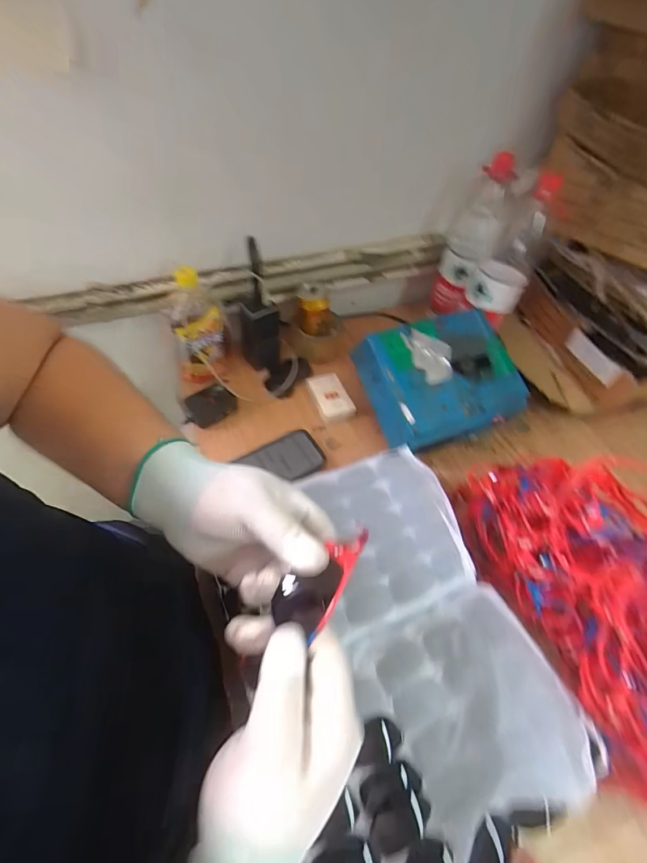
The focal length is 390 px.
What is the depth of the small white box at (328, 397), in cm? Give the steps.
Endpoints: (320, 375), (342, 419)
Real span ≈ 8.7 cm
Span in the image = √((342 − 320)² + (419 − 375)²) = 49 px
Distance from the camera = focal length × real span / span in the image = 390 × 8.7 / 49 = 69.2 cm
